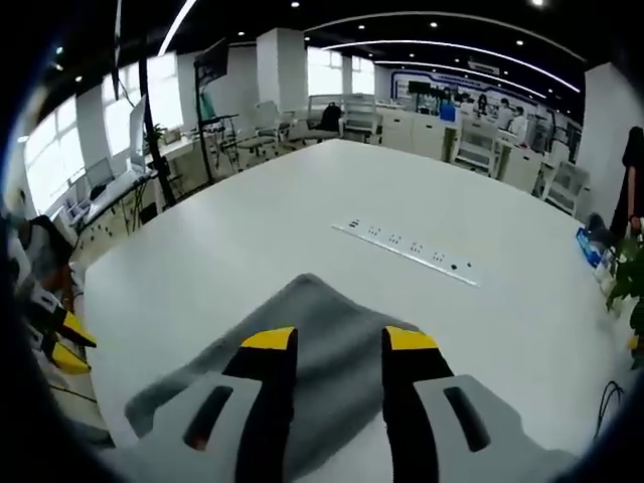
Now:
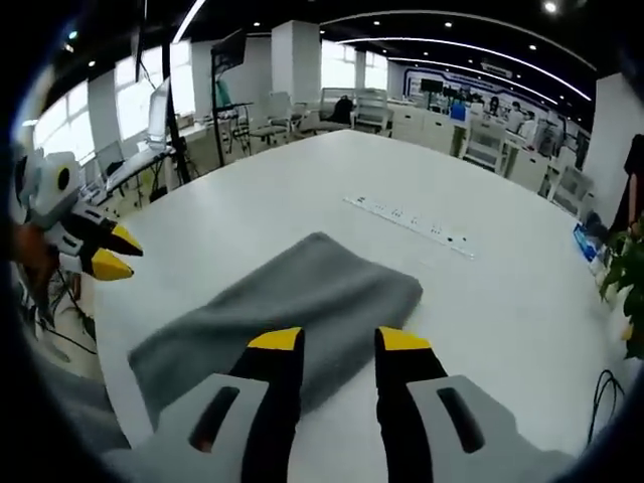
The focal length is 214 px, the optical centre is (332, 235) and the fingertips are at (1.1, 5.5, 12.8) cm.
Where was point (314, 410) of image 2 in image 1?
[319, 467]
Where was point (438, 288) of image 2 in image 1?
[443, 324]
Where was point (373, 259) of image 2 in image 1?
[368, 303]
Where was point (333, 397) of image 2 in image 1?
[335, 456]
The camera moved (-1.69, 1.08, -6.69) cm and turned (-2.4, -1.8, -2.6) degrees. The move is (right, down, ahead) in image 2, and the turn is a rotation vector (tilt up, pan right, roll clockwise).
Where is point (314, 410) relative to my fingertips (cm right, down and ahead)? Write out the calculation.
Match in image 1: (319, 467)
Lens distortion: too large to triangulate
Depth by eye ≈ 17.9 cm
Right of the camera ≈ -2.1 cm
Down from the camera ≈ 19.8 cm
Offset = (right, down, depth) - fingertips = (-2.1, 19.8, 17.9) - (1.1, 5.5, 12.8) = (-3.2, 14.3, 5.1) cm
Would the fingertips close on that exact spot? no
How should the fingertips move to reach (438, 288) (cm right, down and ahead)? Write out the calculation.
Match in image 1: (443, 324)
Lens distortion: too large to triangulate
Depth by eye ≈ 32.0 cm
Right of the camera ≈ 17.7 cm
Down from the camera ≈ 8.9 cm
Offset = (right, down, depth) - fingertips = (17.7, 8.9, 32.0) - (1.1, 5.5, 12.8) = (16.6, 3.4, 19.2) cm
Would the fingertips close on that exact spot? no
